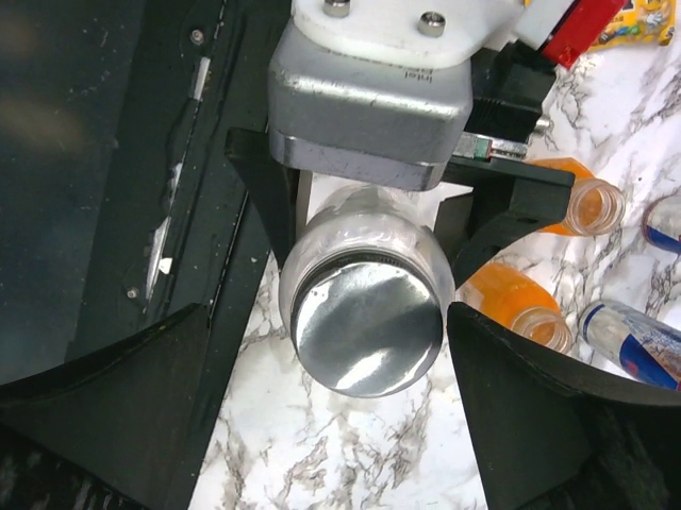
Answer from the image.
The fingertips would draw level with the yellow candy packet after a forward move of 0.28 meters.
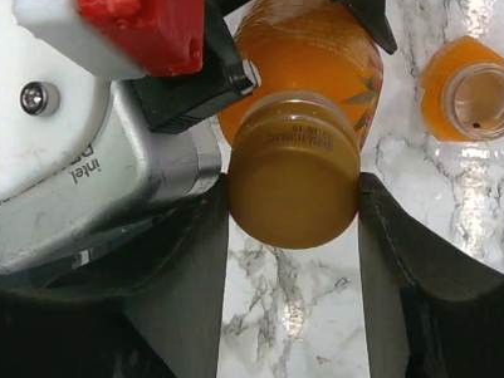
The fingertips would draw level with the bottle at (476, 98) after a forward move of 0.08 meters.
